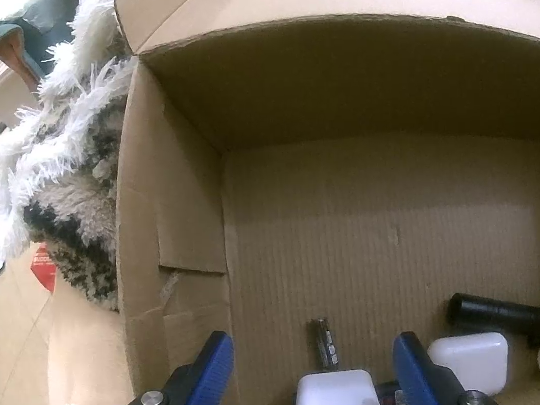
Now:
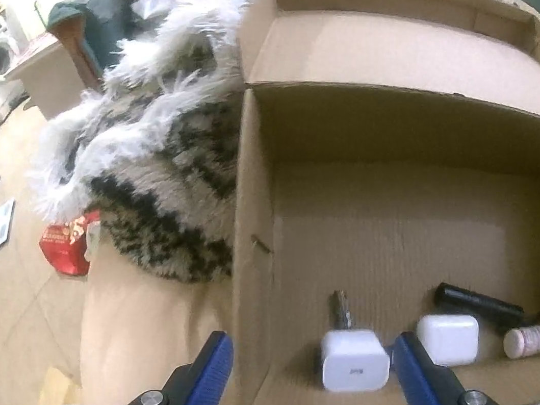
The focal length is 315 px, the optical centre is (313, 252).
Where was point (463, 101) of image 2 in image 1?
[460, 28]
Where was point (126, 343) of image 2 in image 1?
[85, 389]
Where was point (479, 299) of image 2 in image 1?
[506, 309]
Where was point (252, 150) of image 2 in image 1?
[146, 146]
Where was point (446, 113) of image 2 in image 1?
[441, 52]
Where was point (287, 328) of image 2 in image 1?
[255, 370]
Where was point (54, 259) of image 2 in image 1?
[47, 282]
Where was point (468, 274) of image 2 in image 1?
[491, 276]
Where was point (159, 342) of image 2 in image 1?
[116, 389]
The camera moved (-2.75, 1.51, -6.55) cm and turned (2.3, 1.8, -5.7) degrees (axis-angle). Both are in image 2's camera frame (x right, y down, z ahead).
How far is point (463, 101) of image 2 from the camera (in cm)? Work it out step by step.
In image 1: (460, 28)
Lens distortion: too large to triangulate
Depth ≈ 16.0 cm
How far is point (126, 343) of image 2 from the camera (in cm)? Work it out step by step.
In image 1: (85, 389)
Lens distortion: too large to triangulate
Depth ≈ 23.9 cm
